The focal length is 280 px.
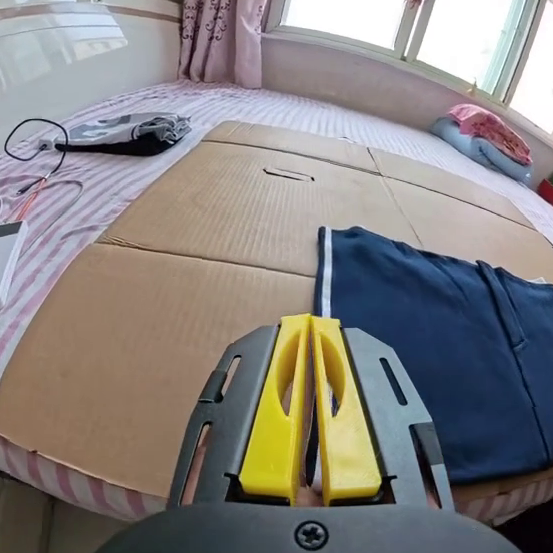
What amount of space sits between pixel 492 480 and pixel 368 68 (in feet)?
11.22

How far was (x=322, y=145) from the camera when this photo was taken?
1234 mm

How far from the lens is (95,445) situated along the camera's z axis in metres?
0.26

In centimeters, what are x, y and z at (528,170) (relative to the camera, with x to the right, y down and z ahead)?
(254.6, -122.1, 210.1)

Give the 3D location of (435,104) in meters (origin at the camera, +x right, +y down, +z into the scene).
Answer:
(1.717, -2.014, 2.580)

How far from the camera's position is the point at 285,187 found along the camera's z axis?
0.83 metres

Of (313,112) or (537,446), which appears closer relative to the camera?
(537,446)

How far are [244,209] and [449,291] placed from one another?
50.6cm

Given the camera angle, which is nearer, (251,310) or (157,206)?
(251,310)

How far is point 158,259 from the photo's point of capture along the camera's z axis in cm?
50.4

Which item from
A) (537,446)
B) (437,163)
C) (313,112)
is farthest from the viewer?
(313,112)

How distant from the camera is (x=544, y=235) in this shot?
113.8cm

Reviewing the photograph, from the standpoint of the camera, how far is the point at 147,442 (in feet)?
0.90

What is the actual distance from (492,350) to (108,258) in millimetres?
762

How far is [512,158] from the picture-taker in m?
2.06

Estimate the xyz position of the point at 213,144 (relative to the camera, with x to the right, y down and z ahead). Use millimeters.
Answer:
(-255, -531, 1067)

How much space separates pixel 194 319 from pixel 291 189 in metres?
0.54

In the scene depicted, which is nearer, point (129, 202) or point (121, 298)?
point (121, 298)

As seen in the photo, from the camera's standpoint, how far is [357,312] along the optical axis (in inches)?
17.55

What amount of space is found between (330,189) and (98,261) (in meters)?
0.69

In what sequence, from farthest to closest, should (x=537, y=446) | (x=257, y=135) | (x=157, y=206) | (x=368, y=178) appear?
(x=257, y=135) > (x=368, y=178) > (x=157, y=206) > (x=537, y=446)

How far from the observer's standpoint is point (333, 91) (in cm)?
267.2

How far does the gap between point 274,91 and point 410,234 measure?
8.609 feet
